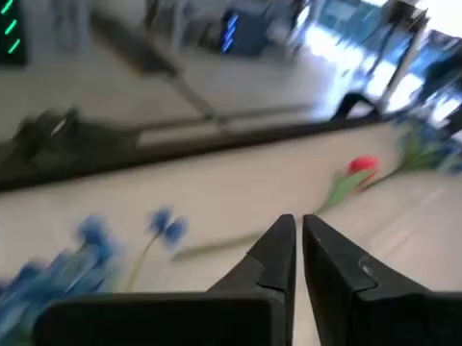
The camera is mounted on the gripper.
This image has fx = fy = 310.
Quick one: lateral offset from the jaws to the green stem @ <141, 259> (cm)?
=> From here, 11.7cm to the left.
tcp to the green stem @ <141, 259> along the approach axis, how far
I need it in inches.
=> Roughly 4.9in.
